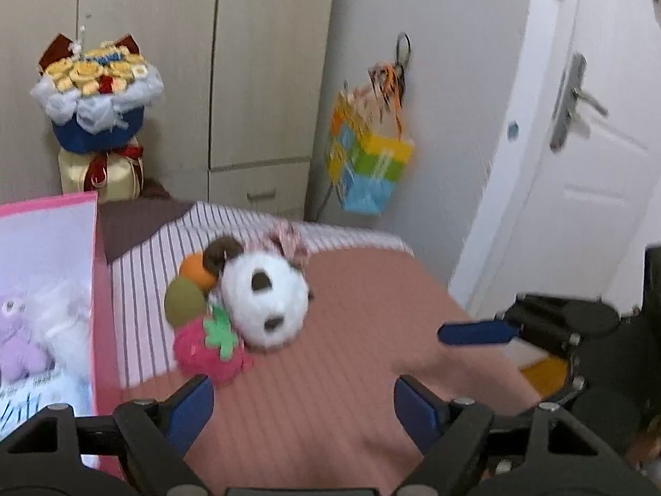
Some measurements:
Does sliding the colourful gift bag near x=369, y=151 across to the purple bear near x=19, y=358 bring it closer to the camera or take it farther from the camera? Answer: closer
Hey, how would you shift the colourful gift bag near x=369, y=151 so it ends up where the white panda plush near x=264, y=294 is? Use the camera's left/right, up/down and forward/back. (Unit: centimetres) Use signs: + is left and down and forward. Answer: (+17.6, +29.3, -45.6)
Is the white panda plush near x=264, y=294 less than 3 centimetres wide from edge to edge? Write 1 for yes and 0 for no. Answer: 0
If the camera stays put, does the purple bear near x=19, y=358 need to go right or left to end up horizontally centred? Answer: right
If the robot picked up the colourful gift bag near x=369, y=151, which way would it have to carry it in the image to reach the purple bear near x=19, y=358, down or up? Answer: down
